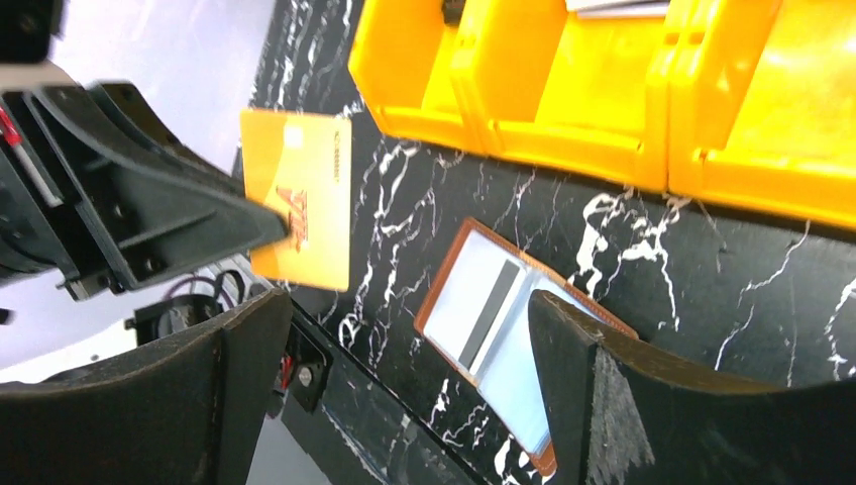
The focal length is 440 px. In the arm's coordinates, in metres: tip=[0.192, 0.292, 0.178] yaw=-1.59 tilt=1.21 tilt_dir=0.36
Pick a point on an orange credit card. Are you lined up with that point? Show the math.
Orange credit card: pixel (295, 141)
Spot straight below the gripper: (603, 308)
Gap right in the picture ≈ -0.065 m
Gap up in the picture ≈ 0.075 m
Picture right, in the arm's axes = (cos(yaw), sin(yaw)) = (cos(-1.59), sin(-1.59)) = (-0.019, -1.000)
Picture up, in the arm's axes = (-sin(yaw), cos(yaw)) = (1.000, -0.019)
Move = gap right · picture right + gap up · picture up = -0.065 · (-0.019, -1.000) + 0.075 · (1.000, -0.019) = (0.076, 0.064) m
Target = tip + move = (0.192, 0.292) + (0.076, 0.064) = (0.268, 0.356) m
Distance to move = √(0.076² + 0.064²) = 0.099 m
Lined up (within 0.02 m)? 0.099 ≥ 0.02, so no
